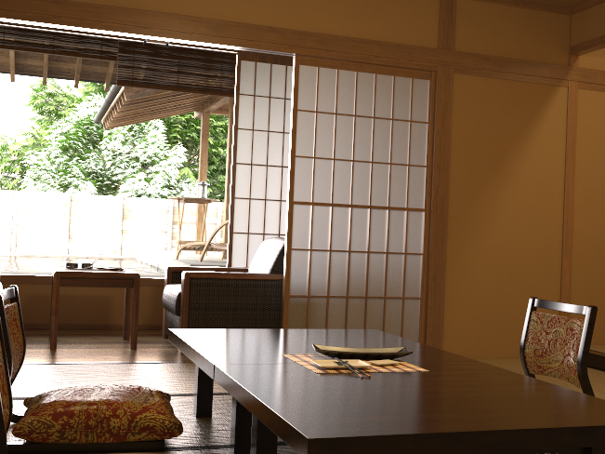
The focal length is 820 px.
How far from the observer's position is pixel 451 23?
218 inches

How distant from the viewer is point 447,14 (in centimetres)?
552

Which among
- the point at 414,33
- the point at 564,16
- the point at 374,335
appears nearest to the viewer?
the point at 374,335

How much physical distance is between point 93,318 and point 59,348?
1098 millimetres

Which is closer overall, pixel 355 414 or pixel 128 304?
pixel 355 414

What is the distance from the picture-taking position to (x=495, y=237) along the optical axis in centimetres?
565

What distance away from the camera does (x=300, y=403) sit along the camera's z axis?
2.15 metres

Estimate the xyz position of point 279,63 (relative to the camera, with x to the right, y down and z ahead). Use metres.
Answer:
(-0.19, -1.37, 6.93)

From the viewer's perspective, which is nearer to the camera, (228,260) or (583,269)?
(583,269)

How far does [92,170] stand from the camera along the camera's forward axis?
660 inches

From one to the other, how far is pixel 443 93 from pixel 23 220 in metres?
8.30

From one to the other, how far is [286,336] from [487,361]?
7.86 feet

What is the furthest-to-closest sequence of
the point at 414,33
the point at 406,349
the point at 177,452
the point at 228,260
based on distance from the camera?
the point at 228,260 > the point at 414,33 > the point at 406,349 > the point at 177,452

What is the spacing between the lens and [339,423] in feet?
6.33

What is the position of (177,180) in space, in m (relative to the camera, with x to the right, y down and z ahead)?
(-2.83, -1.06, 18.71)

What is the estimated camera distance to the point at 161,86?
6.69m

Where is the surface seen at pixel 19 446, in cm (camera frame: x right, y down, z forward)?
(-97, 75, 289)

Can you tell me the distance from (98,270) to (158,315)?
115cm

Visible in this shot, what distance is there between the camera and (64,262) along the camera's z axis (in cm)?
1003

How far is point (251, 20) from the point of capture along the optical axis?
512cm

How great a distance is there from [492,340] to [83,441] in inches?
135

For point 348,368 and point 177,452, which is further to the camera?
point 177,452

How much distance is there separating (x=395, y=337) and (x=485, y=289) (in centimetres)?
212
